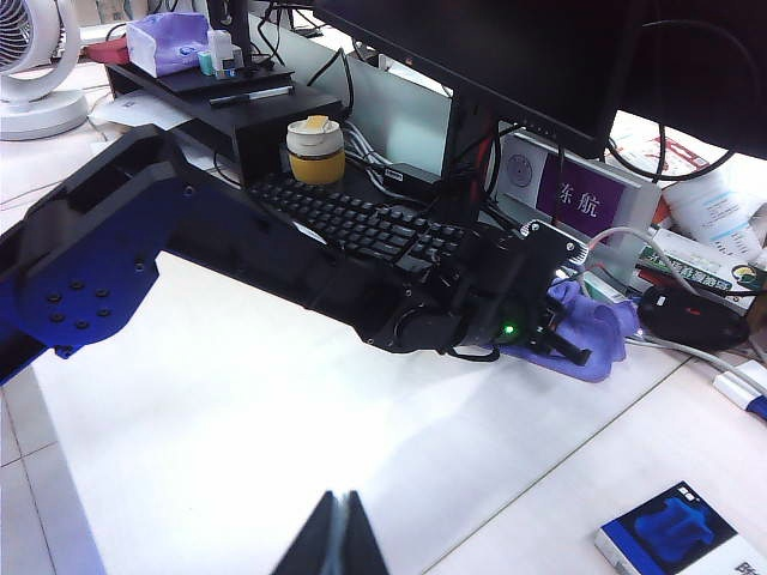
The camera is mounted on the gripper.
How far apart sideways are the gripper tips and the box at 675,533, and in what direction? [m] 0.227 m to the right
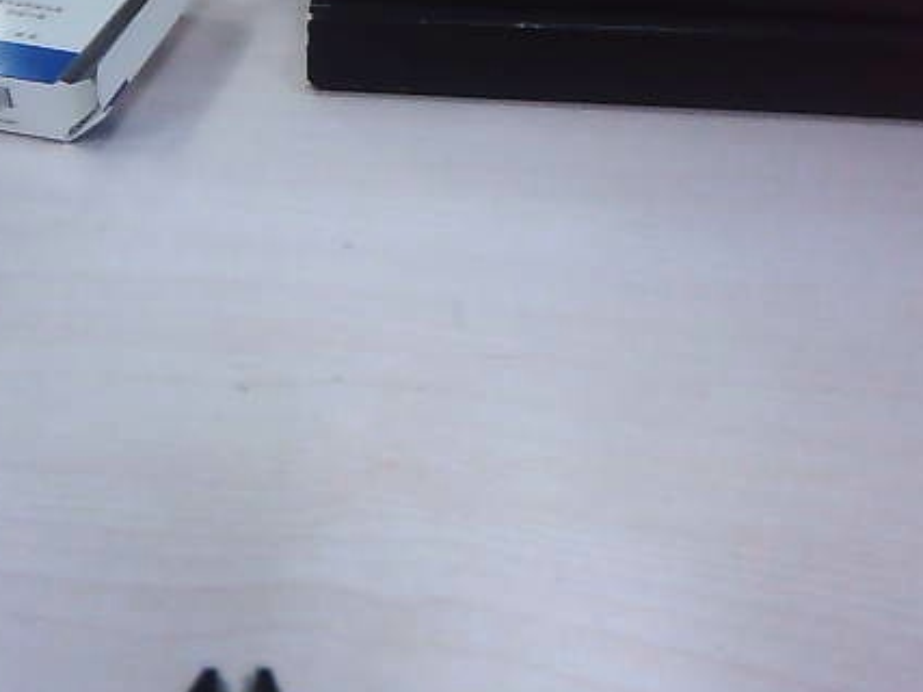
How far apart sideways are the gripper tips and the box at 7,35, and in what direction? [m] 0.106 m to the left
